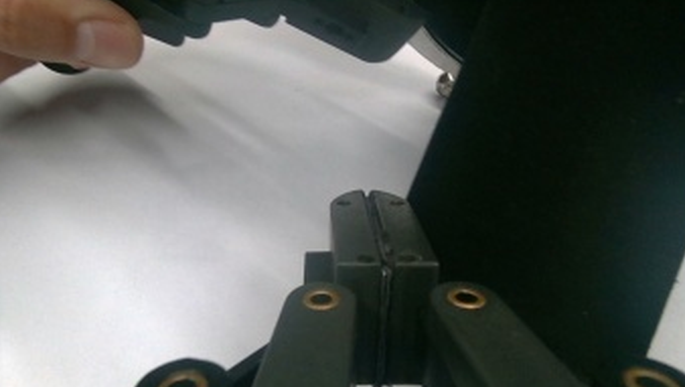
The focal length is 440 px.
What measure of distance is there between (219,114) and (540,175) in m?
0.138

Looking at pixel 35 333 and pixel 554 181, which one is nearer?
pixel 554 181

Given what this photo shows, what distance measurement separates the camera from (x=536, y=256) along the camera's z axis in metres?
0.089

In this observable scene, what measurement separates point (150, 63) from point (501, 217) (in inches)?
7.43

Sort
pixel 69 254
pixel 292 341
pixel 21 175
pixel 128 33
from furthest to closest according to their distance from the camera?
pixel 21 175, pixel 69 254, pixel 128 33, pixel 292 341

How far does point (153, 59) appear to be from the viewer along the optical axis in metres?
0.215

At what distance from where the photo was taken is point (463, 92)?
3.68 inches

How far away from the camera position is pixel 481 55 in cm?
9.2

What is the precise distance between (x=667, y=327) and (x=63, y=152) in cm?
22.0

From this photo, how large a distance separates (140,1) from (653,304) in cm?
13.5

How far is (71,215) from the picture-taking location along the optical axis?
0.518 ft

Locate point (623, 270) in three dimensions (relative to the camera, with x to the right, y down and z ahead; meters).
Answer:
(0.056, 0.015, 0.088)

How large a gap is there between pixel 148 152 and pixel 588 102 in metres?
0.154

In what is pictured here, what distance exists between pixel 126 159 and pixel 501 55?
146 mm

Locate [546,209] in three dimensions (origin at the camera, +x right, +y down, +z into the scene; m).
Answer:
(0.041, 0.003, 0.089)

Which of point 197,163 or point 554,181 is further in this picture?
point 197,163

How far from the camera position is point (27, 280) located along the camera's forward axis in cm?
14.2

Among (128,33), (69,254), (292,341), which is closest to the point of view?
(292,341)

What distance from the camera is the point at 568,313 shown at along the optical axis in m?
0.088

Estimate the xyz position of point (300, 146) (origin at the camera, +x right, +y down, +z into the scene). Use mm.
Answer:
(-17, -18, 174)

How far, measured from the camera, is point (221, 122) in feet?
0.607

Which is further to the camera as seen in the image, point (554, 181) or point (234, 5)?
point (234, 5)

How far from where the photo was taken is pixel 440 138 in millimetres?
94
